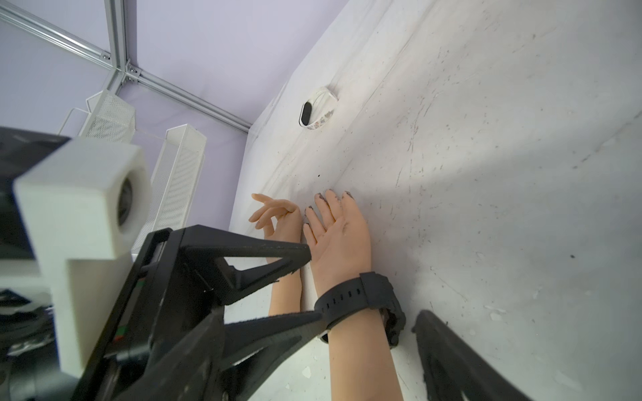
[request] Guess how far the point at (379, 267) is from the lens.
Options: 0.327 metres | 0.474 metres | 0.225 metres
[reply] 0.225 metres
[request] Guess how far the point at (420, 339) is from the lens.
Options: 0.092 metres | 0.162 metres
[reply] 0.092 metres
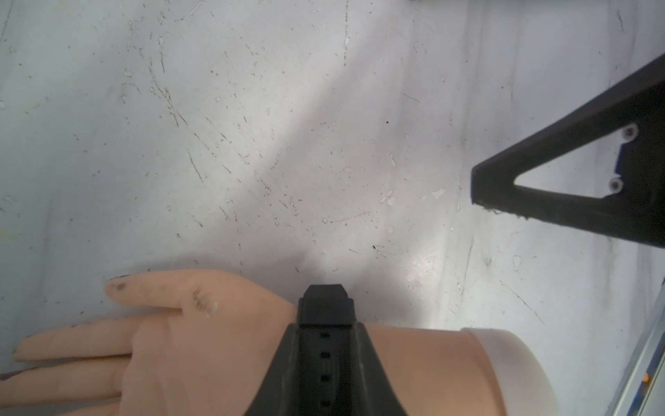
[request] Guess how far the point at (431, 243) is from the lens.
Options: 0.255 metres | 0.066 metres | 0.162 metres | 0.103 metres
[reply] 0.162 metres
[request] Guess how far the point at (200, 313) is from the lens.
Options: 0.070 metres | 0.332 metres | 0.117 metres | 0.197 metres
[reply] 0.117 metres
